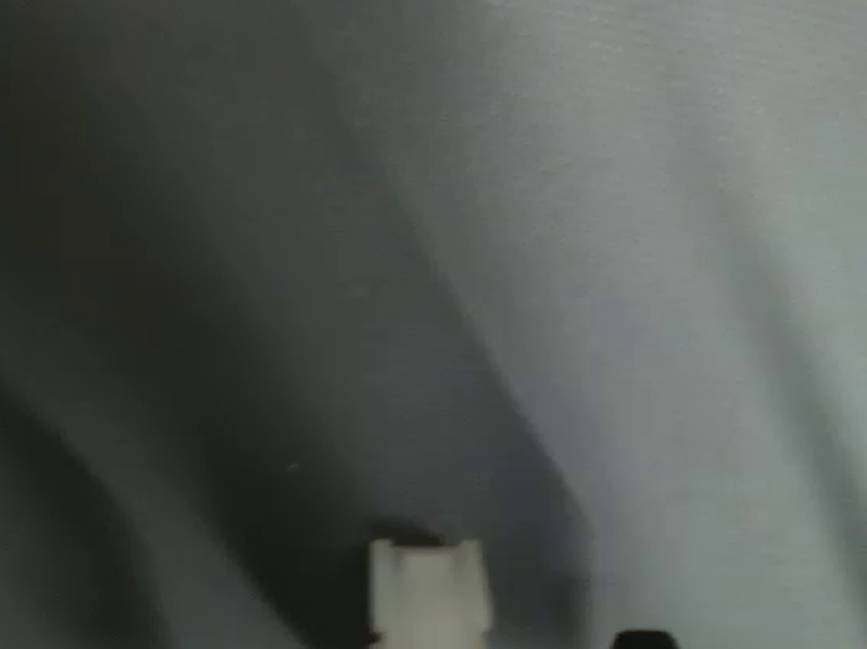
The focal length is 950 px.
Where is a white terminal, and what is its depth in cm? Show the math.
Pixel: (431, 608)
Edges: (374, 633), (486, 633)
Size in pixels = 486 - 374 = 112 px
Actual size ≈ 1.1 cm
Distance = focal length × actual size / size in pixels = 950 × 1.1 / 112 = 9.3 cm
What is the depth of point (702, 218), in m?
0.095
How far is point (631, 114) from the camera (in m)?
0.090
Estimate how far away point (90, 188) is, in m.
0.092
